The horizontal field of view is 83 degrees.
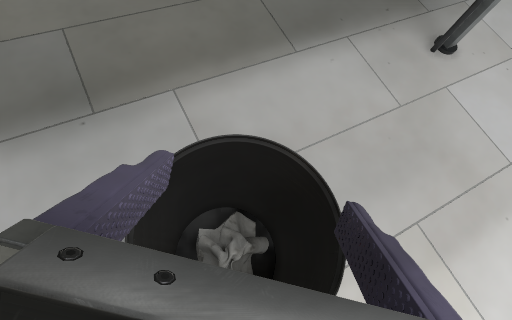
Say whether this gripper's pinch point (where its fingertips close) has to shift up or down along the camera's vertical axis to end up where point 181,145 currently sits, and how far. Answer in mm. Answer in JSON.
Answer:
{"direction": "up", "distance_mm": 53}

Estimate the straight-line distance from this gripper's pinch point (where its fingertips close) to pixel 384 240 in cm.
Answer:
7.8

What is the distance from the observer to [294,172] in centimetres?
39.1

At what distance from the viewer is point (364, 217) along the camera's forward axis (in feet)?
0.535

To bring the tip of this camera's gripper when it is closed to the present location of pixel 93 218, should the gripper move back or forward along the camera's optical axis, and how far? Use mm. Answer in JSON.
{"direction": "back", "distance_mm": 89}

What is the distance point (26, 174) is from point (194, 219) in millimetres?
336

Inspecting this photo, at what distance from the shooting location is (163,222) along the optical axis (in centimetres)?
42.1

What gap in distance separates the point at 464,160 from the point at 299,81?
468mm

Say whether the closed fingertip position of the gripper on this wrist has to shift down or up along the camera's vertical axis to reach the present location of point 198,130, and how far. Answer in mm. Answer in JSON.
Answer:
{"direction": "up", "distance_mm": 89}

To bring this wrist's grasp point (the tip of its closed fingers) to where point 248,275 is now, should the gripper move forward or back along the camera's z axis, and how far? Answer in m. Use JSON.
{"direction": "back", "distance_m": 0.112}

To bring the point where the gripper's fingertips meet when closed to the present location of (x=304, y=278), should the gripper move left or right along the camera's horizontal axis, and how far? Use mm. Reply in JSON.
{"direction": "right", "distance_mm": 66}

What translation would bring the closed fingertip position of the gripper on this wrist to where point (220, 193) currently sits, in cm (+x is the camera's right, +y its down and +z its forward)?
(-6.4, 3.9, 33.9)

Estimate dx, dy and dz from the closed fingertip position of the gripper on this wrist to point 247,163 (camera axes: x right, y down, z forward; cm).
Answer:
(-1.3, -1.7, 23.8)

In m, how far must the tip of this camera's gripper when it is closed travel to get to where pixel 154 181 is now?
0.064

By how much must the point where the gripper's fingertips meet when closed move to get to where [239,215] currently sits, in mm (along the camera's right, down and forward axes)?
(-34, 90, 398)

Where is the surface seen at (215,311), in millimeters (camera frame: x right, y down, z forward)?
(-8, 31, 59)

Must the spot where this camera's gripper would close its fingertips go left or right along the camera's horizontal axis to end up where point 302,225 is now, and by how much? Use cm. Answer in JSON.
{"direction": "right", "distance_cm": 7.0}

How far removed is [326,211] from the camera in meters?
0.365

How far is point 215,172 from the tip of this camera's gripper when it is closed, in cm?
26.2

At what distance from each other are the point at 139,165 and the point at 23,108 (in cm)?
65.3
